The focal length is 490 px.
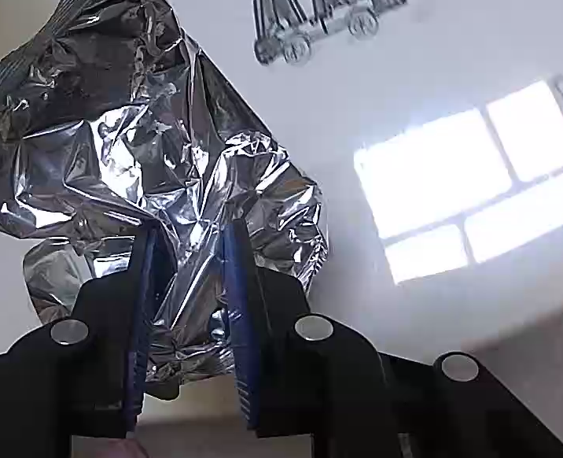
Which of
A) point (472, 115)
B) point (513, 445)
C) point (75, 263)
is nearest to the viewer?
point (513, 445)

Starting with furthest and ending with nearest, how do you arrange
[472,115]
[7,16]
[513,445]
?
[7,16] > [472,115] > [513,445]

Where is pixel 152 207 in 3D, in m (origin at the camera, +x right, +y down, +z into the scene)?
(-0.032, -0.005, 0.119)

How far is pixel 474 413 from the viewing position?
0.068 meters

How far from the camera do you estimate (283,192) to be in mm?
133

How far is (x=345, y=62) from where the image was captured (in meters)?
0.214

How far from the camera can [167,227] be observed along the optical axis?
121 mm

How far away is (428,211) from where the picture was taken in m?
0.194

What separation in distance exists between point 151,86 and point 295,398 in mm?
81

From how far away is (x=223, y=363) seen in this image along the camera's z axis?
0.144 meters

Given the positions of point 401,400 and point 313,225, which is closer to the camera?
point 401,400

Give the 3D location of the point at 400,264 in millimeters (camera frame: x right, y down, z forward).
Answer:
(49, 16, 195)

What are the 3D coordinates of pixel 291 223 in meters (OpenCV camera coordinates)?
(0.003, -0.002, 0.136)

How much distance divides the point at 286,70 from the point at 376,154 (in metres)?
0.062

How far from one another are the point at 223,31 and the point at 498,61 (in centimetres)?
14.1

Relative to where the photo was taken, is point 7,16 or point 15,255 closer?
point 7,16

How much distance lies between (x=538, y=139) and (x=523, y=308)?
0.069 m

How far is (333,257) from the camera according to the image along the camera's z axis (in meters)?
0.205

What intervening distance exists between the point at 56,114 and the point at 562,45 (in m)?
0.206

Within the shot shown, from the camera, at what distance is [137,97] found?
4.38 inches

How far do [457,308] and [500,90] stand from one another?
0.303 ft

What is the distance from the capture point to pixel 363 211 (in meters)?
0.203

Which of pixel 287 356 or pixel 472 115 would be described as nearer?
pixel 287 356
